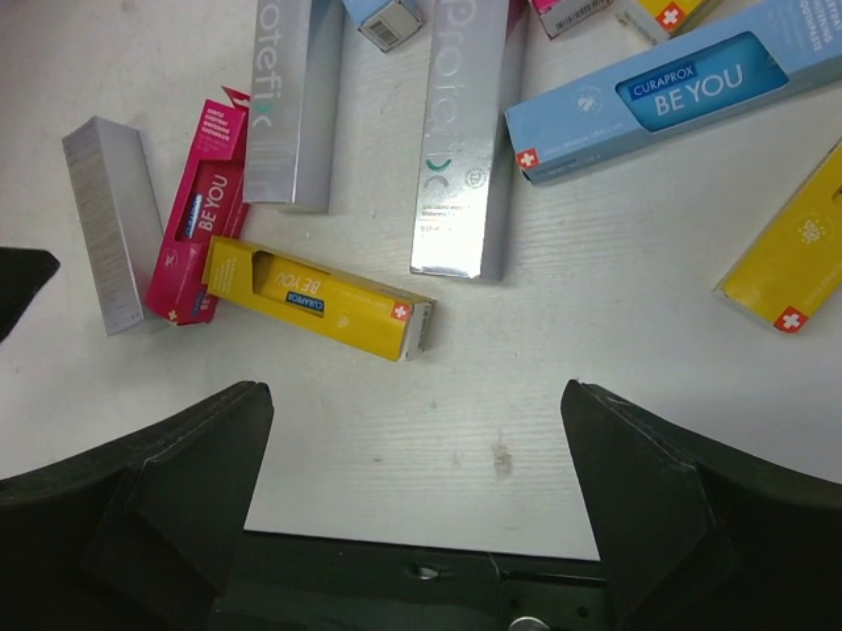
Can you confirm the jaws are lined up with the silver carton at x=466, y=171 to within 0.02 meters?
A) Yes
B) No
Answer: B
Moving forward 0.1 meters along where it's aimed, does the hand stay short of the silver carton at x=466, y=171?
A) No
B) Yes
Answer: B
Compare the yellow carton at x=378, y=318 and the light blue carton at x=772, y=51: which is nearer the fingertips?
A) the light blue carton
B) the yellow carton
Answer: B
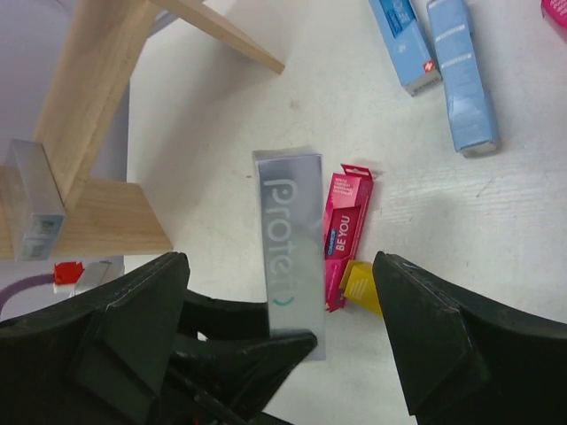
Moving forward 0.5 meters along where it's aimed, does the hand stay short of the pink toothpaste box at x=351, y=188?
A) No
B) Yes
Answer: A
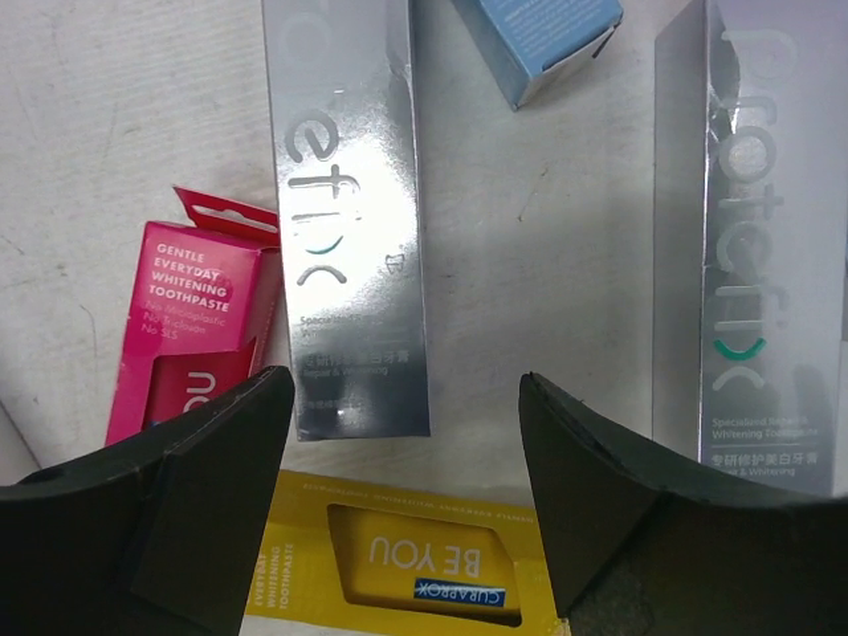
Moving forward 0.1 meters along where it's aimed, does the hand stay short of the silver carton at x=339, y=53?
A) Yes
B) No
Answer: B
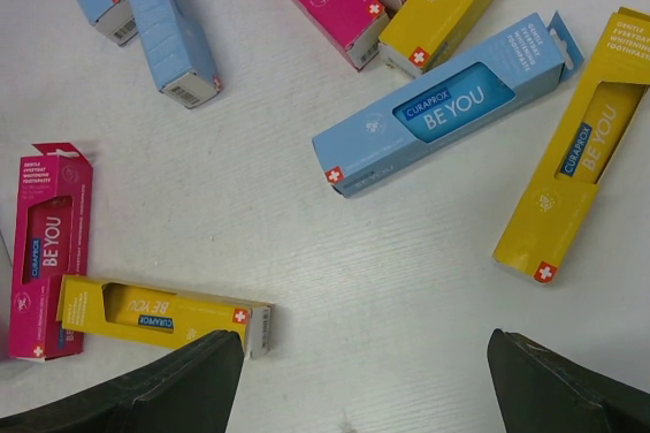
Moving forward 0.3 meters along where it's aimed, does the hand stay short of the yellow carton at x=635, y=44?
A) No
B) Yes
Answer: A
